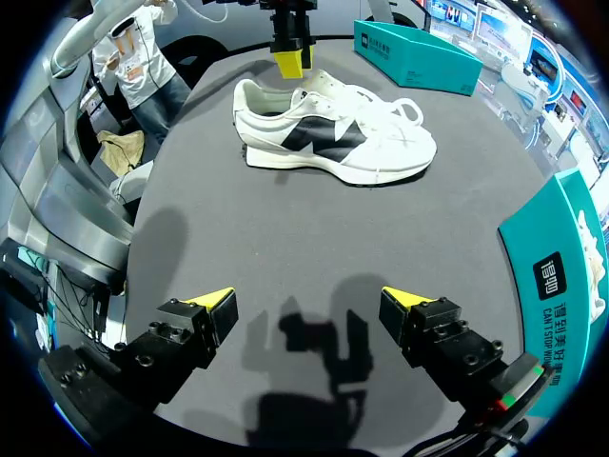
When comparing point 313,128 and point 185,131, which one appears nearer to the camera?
point 313,128

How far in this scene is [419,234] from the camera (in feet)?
0.736

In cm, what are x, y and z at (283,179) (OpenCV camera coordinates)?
(-3.7, -5.7, 28.2)

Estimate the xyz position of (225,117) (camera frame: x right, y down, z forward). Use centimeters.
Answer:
(-18.6, -22.8, 38.5)

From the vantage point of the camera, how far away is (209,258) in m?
0.235

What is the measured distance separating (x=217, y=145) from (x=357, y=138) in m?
0.260

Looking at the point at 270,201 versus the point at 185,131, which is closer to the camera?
the point at 270,201

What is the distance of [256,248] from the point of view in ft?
0.778

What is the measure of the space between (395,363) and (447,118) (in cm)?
47.5

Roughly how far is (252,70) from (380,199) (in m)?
0.611

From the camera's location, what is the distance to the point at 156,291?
216 millimetres

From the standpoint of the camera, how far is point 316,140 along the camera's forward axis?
23.6 cm

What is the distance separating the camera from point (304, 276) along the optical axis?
21.6cm

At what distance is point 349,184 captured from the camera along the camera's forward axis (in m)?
0.268

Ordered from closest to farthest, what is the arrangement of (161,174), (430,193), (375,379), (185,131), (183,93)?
(375,379) → (430,193) → (161,174) → (185,131) → (183,93)

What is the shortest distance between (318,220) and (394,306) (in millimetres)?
165

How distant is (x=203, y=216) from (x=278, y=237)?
0.403 ft

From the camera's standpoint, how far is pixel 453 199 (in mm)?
242

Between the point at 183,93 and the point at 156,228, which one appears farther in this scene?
the point at 183,93

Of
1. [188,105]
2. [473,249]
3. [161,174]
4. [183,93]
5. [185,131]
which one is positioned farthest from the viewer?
[183,93]

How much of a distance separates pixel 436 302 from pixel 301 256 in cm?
16.8

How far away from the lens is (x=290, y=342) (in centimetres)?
18.3

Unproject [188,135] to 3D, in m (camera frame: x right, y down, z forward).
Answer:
(-0.275, -0.192, 0.375)
